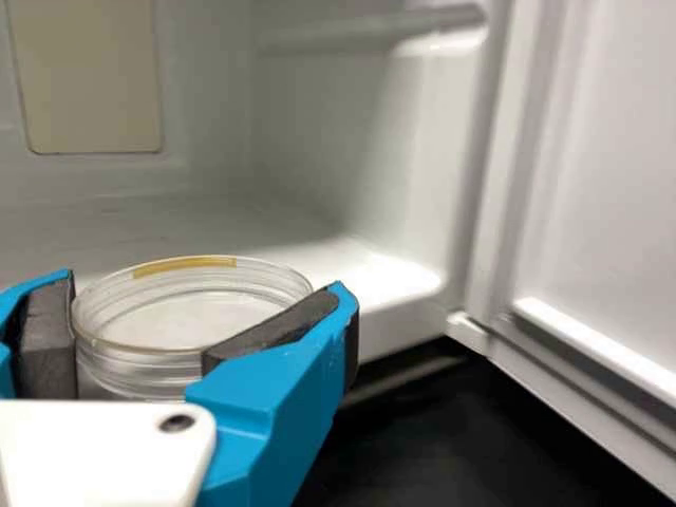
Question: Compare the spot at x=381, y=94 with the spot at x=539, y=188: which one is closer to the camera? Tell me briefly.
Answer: That would be the spot at x=539, y=188.

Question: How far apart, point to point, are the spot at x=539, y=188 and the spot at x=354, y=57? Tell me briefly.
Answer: Looks like 152 mm.

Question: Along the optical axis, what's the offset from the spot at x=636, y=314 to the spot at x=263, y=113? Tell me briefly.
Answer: Depth difference is 246 mm.

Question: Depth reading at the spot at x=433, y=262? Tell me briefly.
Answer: The spot at x=433, y=262 sits about 274 mm away.

